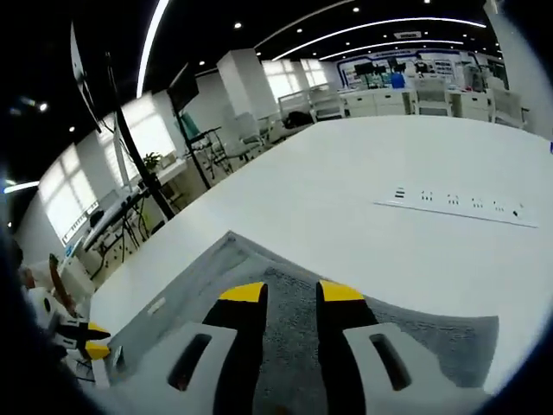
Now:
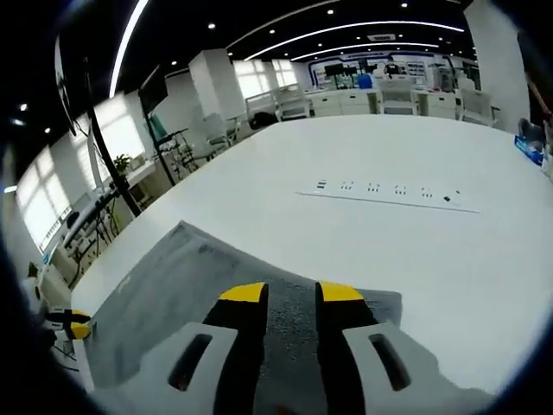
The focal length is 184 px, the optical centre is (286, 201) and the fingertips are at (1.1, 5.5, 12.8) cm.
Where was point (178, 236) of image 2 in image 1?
[229, 251]
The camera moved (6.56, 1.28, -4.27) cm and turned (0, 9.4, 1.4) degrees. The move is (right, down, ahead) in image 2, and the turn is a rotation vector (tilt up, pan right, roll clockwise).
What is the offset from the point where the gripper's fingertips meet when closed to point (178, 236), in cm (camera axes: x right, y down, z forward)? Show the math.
In image 1: (229, 251)
Lens distortion: too large to triangulate
Depth ~ 27.8 cm
Right of the camera ~ -19.0 cm
Down from the camera ~ 6.2 cm
Offset = (right, down, depth) - fingertips = (-19.0, 6.2, 27.8) - (1.1, 5.5, 12.8) = (-20.1, 0.7, 15.0) cm
Between the fingers? no
